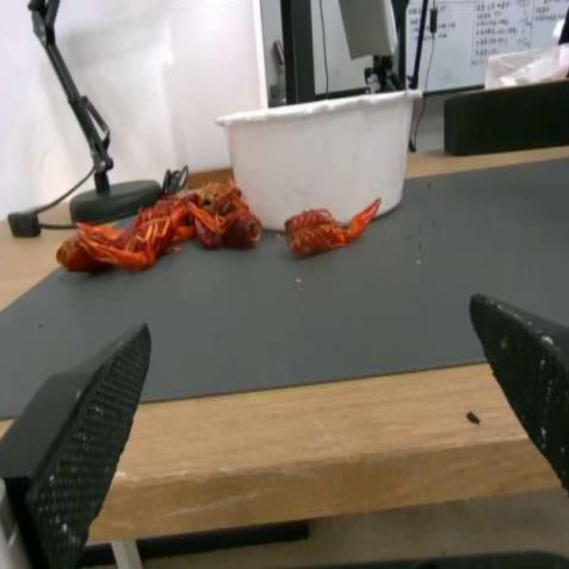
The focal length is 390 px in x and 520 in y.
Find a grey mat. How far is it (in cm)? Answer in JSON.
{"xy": [339, 301], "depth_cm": 25.2}
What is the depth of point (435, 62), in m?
2.35
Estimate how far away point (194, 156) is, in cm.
71.4
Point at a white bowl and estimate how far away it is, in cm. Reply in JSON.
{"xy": [319, 155], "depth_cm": 34.9}
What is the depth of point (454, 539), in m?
0.98
